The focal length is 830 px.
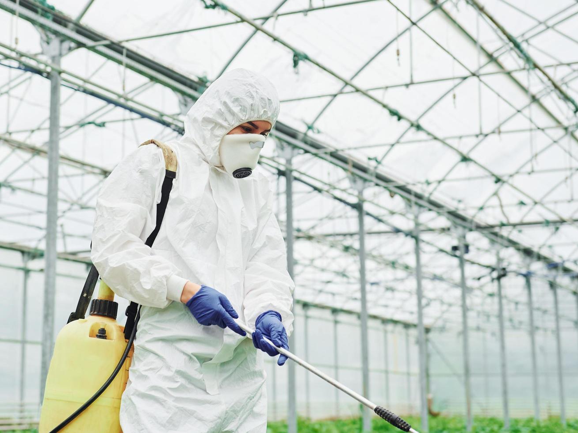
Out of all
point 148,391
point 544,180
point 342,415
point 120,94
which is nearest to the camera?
point 148,391

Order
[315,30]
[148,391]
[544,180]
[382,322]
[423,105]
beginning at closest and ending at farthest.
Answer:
[148,391] < [315,30] < [423,105] < [544,180] < [382,322]

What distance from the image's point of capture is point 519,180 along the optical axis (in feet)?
54.1

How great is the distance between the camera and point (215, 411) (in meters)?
2.22

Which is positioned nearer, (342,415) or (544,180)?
(544,180)

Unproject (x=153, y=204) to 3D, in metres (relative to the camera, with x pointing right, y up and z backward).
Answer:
(-0.39, 0.03, -2.38)

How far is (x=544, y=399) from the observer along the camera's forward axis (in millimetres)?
25541

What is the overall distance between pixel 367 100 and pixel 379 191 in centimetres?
373

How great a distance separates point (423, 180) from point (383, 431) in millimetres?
4438

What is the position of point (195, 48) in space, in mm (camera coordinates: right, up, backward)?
(-1070, 1925, -9549)

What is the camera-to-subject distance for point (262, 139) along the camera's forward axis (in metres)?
2.53

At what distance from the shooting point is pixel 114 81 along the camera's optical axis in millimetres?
9886

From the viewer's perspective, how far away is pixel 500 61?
1242cm

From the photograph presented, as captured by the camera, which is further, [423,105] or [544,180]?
[544,180]

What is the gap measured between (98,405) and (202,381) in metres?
0.28

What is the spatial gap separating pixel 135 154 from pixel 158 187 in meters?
0.11

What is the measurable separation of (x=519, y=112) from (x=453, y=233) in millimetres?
6570

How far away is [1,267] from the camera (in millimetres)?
16010

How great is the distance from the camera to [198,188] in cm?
242

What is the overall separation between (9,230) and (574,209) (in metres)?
11.9

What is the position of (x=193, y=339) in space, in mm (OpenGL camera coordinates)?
(-261, -336, -2272)

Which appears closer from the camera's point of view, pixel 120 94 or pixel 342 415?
pixel 120 94

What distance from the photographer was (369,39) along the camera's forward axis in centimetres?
1051
